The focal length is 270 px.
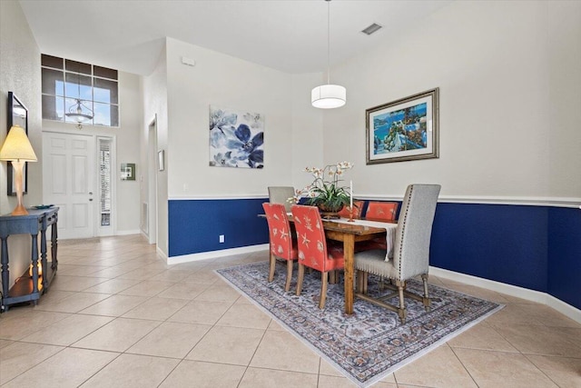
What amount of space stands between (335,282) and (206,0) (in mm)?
3416

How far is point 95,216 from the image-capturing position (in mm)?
5699

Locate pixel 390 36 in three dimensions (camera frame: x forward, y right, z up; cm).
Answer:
(373, 139, 218)

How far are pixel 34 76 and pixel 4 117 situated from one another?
1442 mm

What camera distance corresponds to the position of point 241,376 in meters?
1.49

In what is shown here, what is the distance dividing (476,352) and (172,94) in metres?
4.26

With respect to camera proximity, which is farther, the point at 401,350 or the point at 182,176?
the point at 182,176

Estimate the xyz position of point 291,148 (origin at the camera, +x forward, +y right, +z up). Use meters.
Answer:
(5.01, 0.03, 0.85)

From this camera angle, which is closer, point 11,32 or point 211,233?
point 11,32

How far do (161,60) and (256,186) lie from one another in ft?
8.00

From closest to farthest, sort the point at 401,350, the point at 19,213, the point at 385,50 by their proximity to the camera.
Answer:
the point at 401,350
the point at 19,213
the point at 385,50

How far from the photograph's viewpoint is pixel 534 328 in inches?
78.0

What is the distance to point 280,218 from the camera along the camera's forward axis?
270 centimetres

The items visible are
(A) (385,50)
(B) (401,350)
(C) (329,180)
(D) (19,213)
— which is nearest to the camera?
(B) (401,350)

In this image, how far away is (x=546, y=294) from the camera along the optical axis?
239 centimetres

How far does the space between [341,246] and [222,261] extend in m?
2.01

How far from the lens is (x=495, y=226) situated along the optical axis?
2732 millimetres

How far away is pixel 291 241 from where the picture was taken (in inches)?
109

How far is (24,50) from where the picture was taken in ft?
10.3

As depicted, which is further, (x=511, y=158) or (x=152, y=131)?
(x=152, y=131)

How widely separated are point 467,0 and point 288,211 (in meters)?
3.18

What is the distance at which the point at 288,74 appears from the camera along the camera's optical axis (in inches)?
195

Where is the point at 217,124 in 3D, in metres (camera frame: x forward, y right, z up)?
(4.16, -1.13, 1.08)
